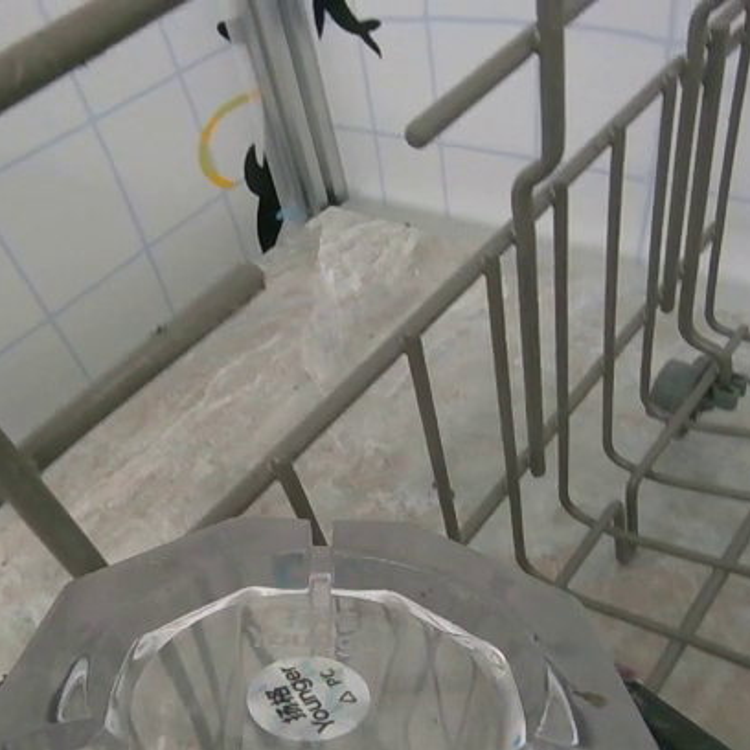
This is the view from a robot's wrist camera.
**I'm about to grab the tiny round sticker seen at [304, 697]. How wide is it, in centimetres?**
1.0 cm

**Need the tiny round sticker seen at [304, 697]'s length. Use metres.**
0.015 m

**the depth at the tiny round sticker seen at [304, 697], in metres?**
0.088 m

